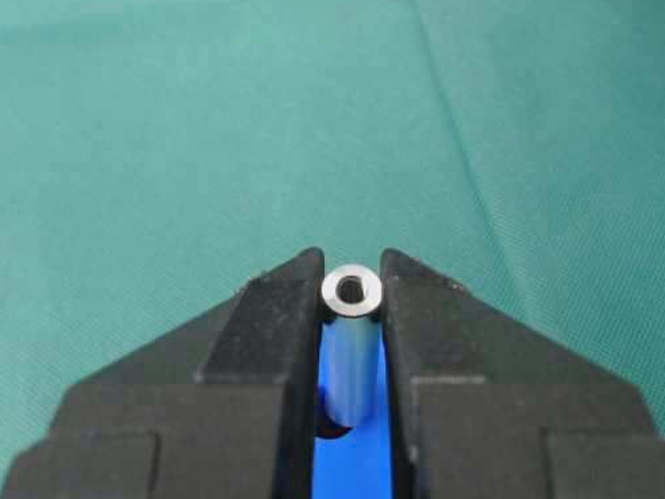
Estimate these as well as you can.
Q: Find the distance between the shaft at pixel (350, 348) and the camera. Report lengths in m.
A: Approximately 0.151 metres.
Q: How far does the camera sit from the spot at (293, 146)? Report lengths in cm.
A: Roughly 29.0 centimetres from the viewpoint.
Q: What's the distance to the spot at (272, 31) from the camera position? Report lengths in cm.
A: 31.6 centimetres.
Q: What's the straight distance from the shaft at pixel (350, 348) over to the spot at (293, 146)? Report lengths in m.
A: Looks like 0.149 metres.
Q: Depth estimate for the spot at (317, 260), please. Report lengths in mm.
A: Close to 144 millimetres.
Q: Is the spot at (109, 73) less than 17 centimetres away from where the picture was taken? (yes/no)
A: no
